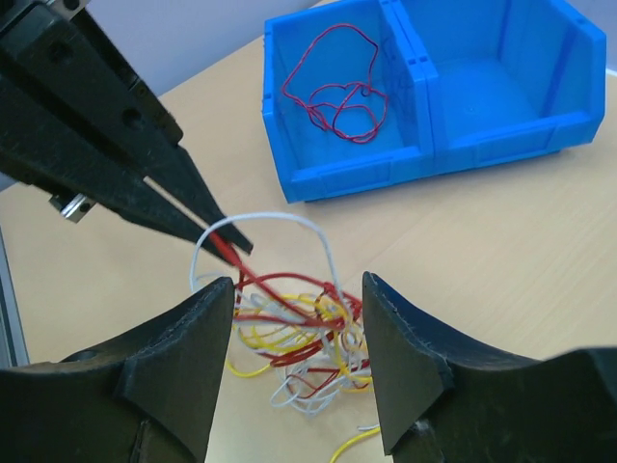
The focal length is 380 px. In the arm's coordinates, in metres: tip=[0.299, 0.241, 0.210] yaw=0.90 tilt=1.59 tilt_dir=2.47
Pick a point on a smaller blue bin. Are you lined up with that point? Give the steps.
Smaller blue bin: pixel (345, 163)
Spot straight below the gripper: (355, 417)
Error right in the picture ≈ 0.017 m, after correcting for the viewing angle (in raw pixels, the point is left of the landing spot)
Error up in the picture ≈ 0.215 m
Picture right, in the arm's axes = (cos(yaw), sin(yaw)) = (cos(0.90), sin(0.90)) = (0.622, 0.783)
Picture up, in the arm's axes = (-sin(yaw), cos(yaw)) = (-0.783, 0.622)
Move = error right × picture right + error up × picture up = 0.017 × (0.622, 0.783) + 0.215 × (-0.783, 0.622) = (-0.158, 0.147) m
New position = tip + move = (0.299, 0.241) + (-0.158, 0.147) = (0.141, 0.388) m
Length of the move = √((-0.158)² + 0.147²) = 0.216 m
Lined up (within 0.02 m)? 0.216 ≥ 0.02, so no
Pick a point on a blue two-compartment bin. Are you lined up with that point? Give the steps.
Blue two-compartment bin: pixel (492, 82)
Spot straight below the gripper: (355, 417)
Error right in the picture ≈ 0.207 m
Error up in the picture ≈ 0.367 m
Picture right, in the arm's axes = (cos(yaw), sin(yaw)) = (cos(0.90), sin(0.90)) = (0.622, 0.783)
Picture up, in the arm's axes = (-sin(yaw), cos(yaw)) = (-0.783, 0.622)
Move = error right × picture right + error up × picture up = 0.207 × (0.622, 0.783) + 0.367 × (-0.783, 0.622) = (-0.159, 0.390) m
New position = tip + move = (0.299, 0.241) + (-0.159, 0.390) = (0.140, 0.631) m
Length of the move = √((-0.159)² + 0.390²) = 0.421 m
Lined up (within 0.02 m)? 0.421 ≥ 0.02, so no
